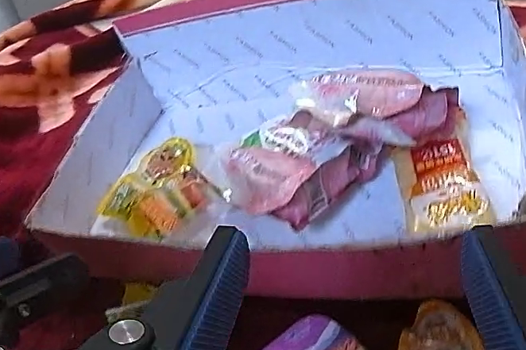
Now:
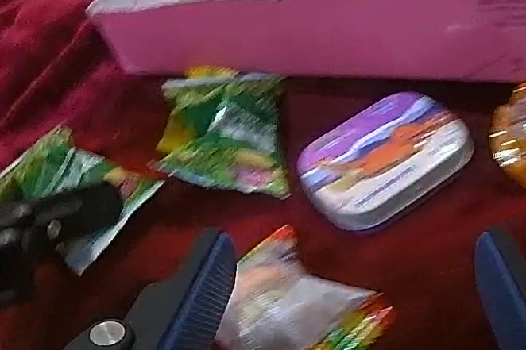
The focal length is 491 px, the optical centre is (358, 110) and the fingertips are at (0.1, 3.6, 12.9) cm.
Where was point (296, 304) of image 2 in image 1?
out of view
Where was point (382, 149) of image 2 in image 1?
out of view
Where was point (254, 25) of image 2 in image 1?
[174, 262]
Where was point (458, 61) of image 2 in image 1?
[363, 288]
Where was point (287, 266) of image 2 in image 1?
out of view
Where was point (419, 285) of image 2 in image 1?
out of view
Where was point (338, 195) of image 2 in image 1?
out of view
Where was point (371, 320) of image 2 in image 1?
out of view
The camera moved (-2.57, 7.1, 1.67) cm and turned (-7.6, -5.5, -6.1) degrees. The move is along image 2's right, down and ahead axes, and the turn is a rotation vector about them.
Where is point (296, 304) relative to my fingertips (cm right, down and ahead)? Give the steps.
Match in image 1: out of view, so can't triangulate
Estimated depth ≈ 12.8 cm
Right of the camera ≈ -1.7 cm
Down from the camera ≈ 5.4 cm
Offset = (right, down, depth) - fingertips = (-1.7, 5.4, 12.8) - (0.1, 3.6, 12.9) = (-1.8, 1.8, -0.1) cm
If I closed now, would that point be between the fingertips? maybe
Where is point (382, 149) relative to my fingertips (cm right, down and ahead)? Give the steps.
Match in image 1: out of view, so can't triangulate
Estimated depth ≈ 18.1 cm
Right of the camera = (x - centre x) · depth / focal length = (382 - 358) · 18.1 / 491 = 0.9 cm
Down from the camera = (y - centre y) · depth / focal length = (149 - 110) · 18.1 / 491 = 1.4 cm
Offset = (right, down, depth) - fingertips = (0.9, 1.4, 18.1) - (0.1, 3.6, 12.9) = (0.8, -2.2, 5.2) cm
If I closed now, would that point be between the fingertips? no
